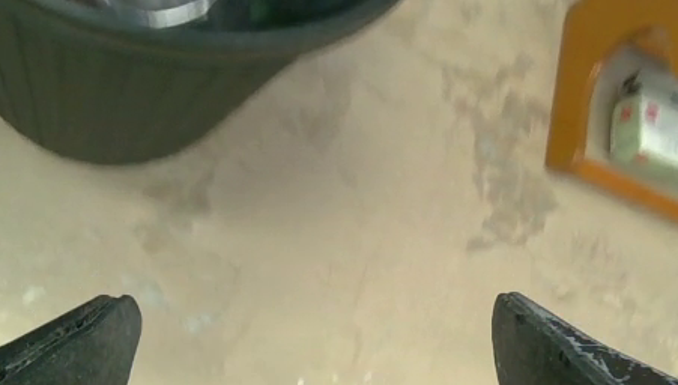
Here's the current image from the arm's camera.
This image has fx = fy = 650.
Q: What depth does the camera see pixel (x=272, y=0) at?
1: 0.14 m
2: 0.25 m
A: 2
Q: Is pixel (x=511, y=334) or is pixel (x=540, y=21) the farther one from the camera?
1: pixel (x=511, y=334)
2: pixel (x=540, y=21)
A: 2
Q: 1 m — is pixel (x=430, y=35) closer than that to the camera?
1: Yes
2: No
A: 1
Q: Estimate the real-world distance between pixel (x=430, y=35) and pixel (x=528, y=93).
1: 0.11 m
2: 0.07 m
A: 1
Q: How far apart are pixel (x=511, y=334) and pixel (x=272, y=0) in real space, point to point?
1: 0.04 m
2: 0.17 m
3: 0.10 m
4: 0.06 m
A: 2
Q: From the camera, how far is pixel (x=528, y=93)?
1: 0.62 m
2: 1.12 m
3: 0.34 m
A: 1
Q: Work out how far pixel (x=517, y=236) is from the camera's viewpoint.
1: 1.13 m
2: 2.22 m
3: 0.29 m
4: 0.58 m
A: 4
